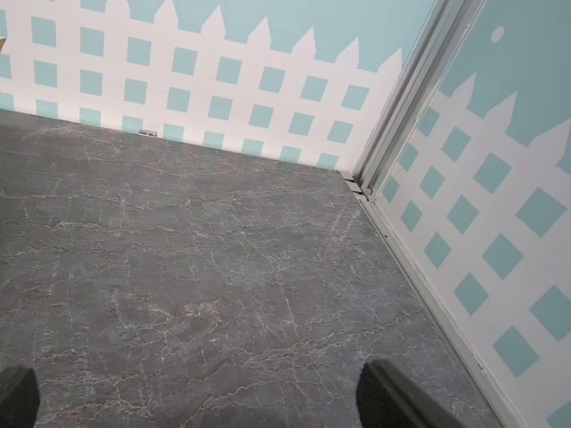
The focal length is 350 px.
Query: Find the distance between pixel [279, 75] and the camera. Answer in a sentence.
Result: From the look of it, pixel [279, 75] is 475 mm from the camera.
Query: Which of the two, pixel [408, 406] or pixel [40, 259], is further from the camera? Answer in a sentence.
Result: Of the two, pixel [408, 406] and pixel [40, 259], the farther is pixel [40, 259].
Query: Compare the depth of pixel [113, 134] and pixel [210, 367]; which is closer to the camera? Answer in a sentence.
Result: Of pixel [113, 134] and pixel [210, 367], the lower depth value goes to pixel [210, 367].
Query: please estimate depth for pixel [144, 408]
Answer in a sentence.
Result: From where the picture was taken, pixel [144, 408] is about 196 mm away.
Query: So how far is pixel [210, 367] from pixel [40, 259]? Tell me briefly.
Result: The distance from pixel [210, 367] to pixel [40, 259] is 150 mm.
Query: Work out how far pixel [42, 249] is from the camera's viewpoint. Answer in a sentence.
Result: Relative to the camera, pixel [42, 249] sits at a depth of 240 mm.
